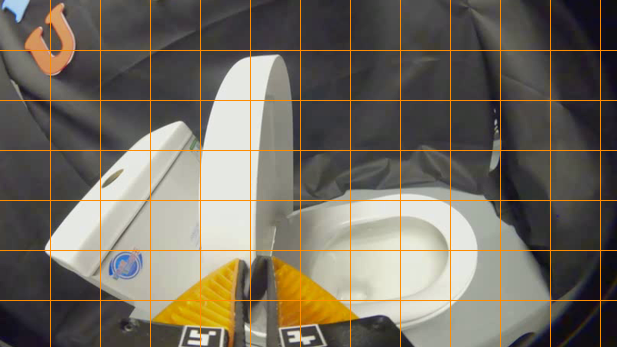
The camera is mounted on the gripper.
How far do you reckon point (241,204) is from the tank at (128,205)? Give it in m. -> 0.233 metres.
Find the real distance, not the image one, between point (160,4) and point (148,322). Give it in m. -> 0.982 metres.
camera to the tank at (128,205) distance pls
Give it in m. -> 0.255 metres.
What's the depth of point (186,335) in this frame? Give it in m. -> 0.058 metres.
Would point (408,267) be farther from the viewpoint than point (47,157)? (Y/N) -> N.
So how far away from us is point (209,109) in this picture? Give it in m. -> 0.895 metres.
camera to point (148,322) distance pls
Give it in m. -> 0.058 metres.
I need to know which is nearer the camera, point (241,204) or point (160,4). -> Point (241,204).
